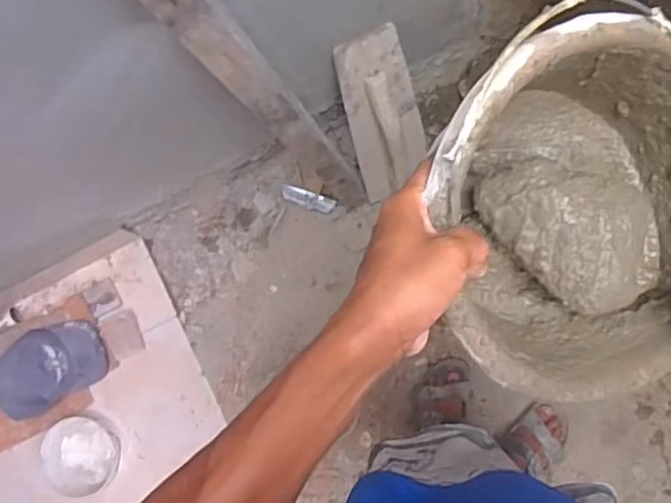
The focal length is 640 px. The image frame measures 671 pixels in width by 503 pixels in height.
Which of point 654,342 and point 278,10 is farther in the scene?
point 278,10

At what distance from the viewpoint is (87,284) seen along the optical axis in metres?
1.491

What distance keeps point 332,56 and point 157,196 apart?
51.5cm

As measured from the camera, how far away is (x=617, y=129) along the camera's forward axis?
0.508m

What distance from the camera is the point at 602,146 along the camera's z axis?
0.518 metres

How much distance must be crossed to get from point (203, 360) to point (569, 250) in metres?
1.098

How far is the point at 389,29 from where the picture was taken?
1.045m

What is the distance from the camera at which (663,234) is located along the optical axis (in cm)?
49.8

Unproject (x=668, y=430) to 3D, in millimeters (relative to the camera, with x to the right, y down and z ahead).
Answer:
(662, 359, 1247)

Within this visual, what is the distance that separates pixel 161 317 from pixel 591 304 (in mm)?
1144

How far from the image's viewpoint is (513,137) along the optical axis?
0.517 m

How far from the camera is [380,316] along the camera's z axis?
34.7cm

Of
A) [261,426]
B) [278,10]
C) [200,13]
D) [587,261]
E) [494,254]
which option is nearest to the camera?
[261,426]

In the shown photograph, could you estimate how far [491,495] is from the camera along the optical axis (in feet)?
1.945

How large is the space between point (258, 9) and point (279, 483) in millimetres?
610

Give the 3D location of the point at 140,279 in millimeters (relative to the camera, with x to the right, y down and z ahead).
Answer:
(-438, 66, 1456)

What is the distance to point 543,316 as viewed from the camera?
506 millimetres

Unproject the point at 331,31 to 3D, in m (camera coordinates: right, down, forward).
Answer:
(-0.005, -0.326, 0.963)

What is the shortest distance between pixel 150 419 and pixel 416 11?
989mm

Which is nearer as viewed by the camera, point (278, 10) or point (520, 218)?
point (520, 218)

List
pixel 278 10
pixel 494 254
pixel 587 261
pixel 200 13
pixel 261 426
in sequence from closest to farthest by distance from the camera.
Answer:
pixel 261 426
pixel 587 261
pixel 494 254
pixel 200 13
pixel 278 10

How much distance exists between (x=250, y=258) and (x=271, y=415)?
3.566 ft
